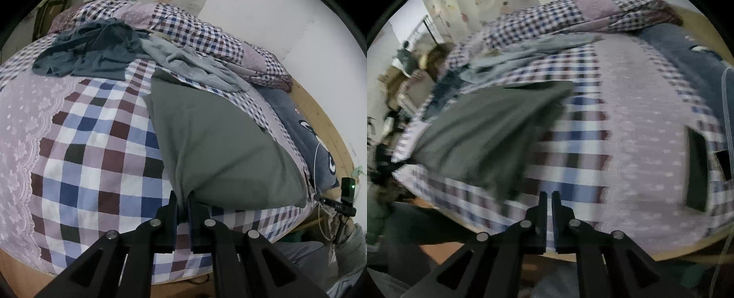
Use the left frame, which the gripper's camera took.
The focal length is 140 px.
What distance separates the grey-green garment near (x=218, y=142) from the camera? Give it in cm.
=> 20 cm.
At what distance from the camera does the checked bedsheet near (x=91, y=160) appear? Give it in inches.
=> 5 in.
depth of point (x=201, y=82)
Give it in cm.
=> 41 cm.
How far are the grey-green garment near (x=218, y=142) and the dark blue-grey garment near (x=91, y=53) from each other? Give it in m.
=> 0.40 m.
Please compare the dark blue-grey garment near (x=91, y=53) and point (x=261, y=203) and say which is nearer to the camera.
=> Point (x=261, y=203).
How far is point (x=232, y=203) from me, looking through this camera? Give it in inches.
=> 7 in.
